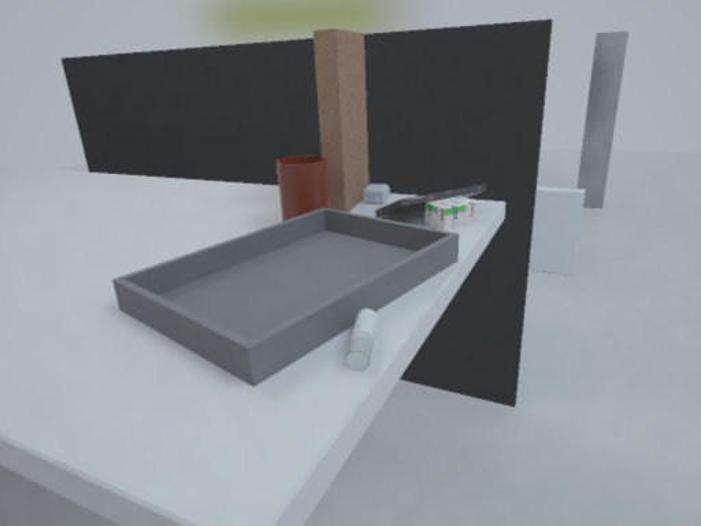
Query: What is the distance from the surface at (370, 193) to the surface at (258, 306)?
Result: 375mm
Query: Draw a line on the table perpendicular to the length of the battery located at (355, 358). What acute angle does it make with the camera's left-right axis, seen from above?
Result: 10°
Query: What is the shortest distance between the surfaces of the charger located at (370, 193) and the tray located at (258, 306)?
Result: 123mm
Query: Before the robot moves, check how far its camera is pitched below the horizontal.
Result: 22°
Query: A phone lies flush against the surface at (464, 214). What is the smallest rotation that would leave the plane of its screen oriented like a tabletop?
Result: 89°
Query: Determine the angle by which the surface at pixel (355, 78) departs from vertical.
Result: 0°
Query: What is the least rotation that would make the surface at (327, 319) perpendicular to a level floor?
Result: 0°
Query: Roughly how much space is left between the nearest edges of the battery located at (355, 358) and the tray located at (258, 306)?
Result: 5mm
